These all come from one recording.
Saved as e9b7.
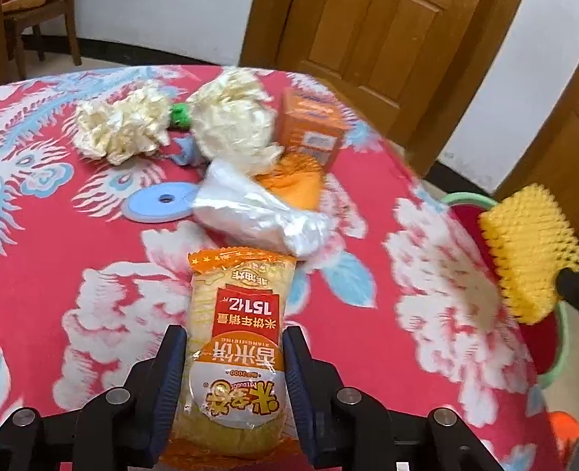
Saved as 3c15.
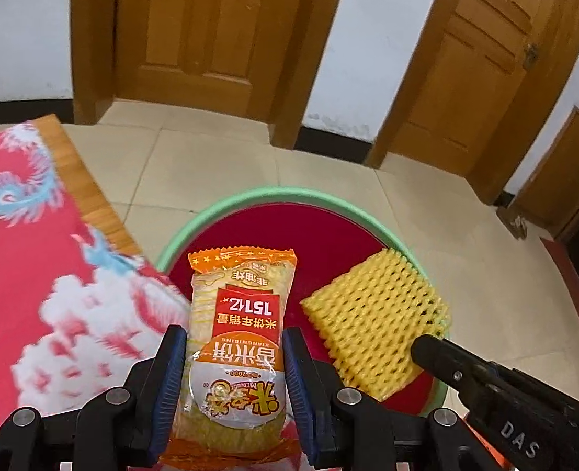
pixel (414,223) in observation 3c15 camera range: 133.2 cm
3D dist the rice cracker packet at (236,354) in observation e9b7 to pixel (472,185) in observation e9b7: 158.6 cm
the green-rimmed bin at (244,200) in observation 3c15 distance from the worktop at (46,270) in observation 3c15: 17.3 cm
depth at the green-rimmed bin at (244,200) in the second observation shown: 28.0 cm
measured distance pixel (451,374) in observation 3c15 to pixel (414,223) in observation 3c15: 128.1 cm
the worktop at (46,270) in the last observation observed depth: 15.6 cm
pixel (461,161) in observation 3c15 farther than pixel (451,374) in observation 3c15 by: 162.9 cm
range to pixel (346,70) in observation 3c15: 115.5 cm
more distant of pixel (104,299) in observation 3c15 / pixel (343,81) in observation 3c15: pixel (343,81) in observation 3c15
